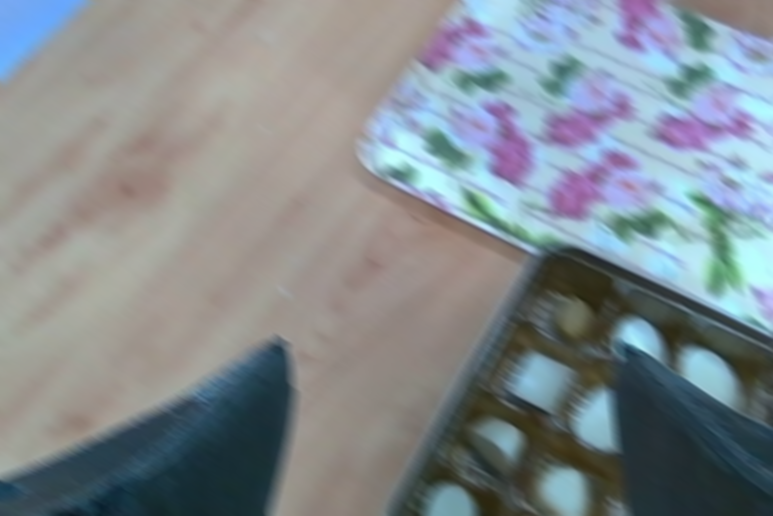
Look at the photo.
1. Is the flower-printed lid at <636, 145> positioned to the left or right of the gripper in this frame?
right
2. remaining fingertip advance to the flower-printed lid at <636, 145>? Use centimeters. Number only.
27.7
